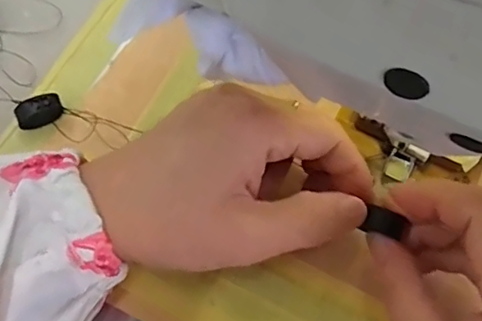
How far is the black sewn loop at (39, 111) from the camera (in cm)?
26.6
